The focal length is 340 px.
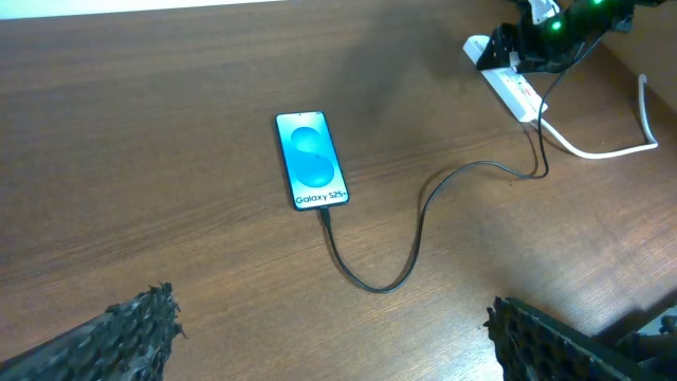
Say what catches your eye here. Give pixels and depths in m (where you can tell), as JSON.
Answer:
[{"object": "thick white cord", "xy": [601, 157]}, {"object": "socket", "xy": [511, 86], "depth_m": 0.639}, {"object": "charger", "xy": [382, 291], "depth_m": 0.419}]

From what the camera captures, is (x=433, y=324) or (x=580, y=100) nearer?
(x=433, y=324)

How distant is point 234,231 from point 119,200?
0.142 m

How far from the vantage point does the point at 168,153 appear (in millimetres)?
452

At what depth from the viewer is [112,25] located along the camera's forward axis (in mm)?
542

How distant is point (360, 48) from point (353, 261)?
0.414 metres

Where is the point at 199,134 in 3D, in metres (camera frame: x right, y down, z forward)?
(-0.194, -0.079, 0.477)

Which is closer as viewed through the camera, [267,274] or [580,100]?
[267,274]

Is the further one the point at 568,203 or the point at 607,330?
the point at 568,203

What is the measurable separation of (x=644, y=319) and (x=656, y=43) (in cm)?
65.1

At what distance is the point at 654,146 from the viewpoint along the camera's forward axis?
0.677 meters

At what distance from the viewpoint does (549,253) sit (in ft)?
1.643

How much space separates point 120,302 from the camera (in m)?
0.356

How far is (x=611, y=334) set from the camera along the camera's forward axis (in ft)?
1.500

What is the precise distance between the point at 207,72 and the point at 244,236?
283 mm

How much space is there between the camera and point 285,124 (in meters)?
0.505

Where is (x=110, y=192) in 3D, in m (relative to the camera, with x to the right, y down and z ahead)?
(-0.276, 0.001, 0.412)

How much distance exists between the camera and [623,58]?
2.702 ft
